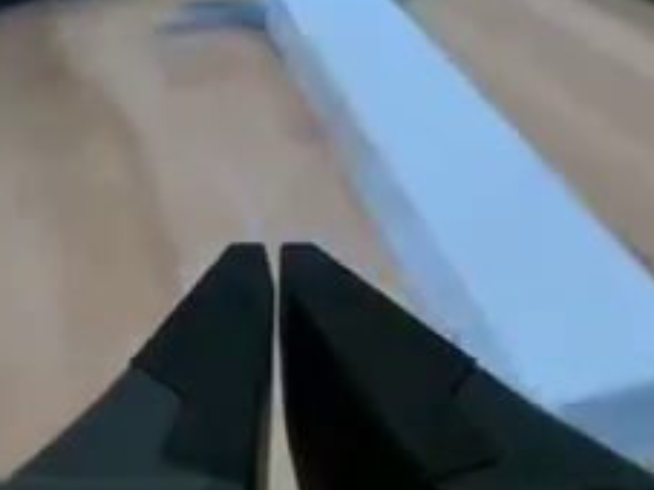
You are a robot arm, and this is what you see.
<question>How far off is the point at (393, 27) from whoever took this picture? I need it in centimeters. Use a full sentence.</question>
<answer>The distance between the lens and the point at (393, 27) is 47.3 centimeters.</answer>
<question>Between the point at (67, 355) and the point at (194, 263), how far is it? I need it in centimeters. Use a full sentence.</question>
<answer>In the real scene, the point at (194, 263) and the point at (67, 355) are separated by 6.8 centimeters, point to point.</answer>
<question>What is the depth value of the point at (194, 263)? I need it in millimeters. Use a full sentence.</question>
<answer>In this image, the depth of the point at (194, 263) is roughly 402 millimeters.</answer>
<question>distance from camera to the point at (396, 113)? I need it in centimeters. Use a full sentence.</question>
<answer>The camera is separated from the point at (396, 113) by 39.9 centimeters.</answer>
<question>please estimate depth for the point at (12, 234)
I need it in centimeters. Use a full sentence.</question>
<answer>The camera is separated from the point at (12, 234) by 43.9 centimeters.</answer>
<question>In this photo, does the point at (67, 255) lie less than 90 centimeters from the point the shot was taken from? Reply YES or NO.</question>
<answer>YES</answer>
